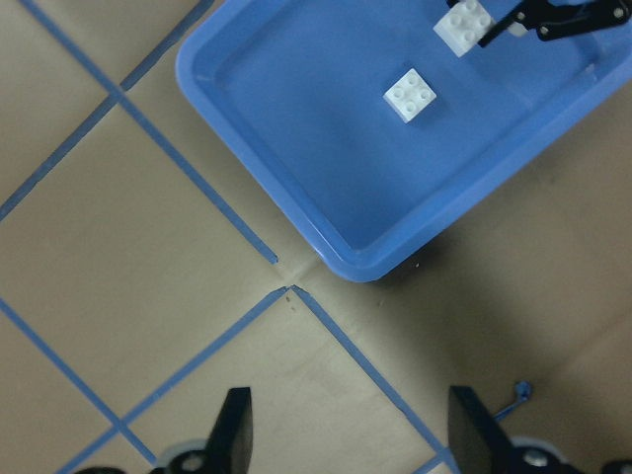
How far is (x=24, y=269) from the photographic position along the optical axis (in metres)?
0.459

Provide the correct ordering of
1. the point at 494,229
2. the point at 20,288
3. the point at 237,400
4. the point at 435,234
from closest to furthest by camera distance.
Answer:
1. the point at 237,400
2. the point at 435,234
3. the point at 494,229
4. the point at 20,288

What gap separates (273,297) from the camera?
0.450 m

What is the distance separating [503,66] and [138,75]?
33.2 cm

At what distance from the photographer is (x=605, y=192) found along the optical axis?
42.0 centimetres

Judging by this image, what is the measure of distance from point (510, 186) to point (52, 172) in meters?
0.435

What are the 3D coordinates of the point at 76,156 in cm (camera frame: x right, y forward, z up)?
(-23.3, 44.0, 7.9)

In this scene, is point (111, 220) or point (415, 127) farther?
point (111, 220)

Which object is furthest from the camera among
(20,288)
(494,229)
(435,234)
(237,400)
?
(20,288)

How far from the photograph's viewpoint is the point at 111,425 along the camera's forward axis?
47.9cm

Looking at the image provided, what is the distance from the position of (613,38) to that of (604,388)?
12.80 inches

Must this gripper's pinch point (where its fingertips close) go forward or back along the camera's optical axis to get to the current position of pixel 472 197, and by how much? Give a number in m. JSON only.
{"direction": "forward", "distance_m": 0.234}

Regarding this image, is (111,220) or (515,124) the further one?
(111,220)

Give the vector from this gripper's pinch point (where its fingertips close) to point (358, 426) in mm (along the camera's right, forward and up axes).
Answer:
(29, 305, -133)

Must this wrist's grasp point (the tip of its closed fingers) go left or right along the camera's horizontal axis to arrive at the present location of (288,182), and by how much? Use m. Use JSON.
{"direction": "left", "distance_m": 0.040}

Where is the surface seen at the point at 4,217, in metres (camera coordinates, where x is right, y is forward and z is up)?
(-0.311, 0.452, 0.021)

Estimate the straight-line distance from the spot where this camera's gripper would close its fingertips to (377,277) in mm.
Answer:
253

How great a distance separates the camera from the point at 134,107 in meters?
0.431

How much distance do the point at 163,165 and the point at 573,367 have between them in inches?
17.41

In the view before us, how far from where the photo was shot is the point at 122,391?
0.473 metres

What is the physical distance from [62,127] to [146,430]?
315mm

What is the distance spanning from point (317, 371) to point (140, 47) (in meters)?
0.352

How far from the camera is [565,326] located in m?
0.440

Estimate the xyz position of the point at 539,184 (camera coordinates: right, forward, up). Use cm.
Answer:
(20.4, 42.2, 5.1)

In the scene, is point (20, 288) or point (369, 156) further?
point (20, 288)

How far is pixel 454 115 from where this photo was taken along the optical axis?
1.365 ft

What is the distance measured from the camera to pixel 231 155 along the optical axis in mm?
433
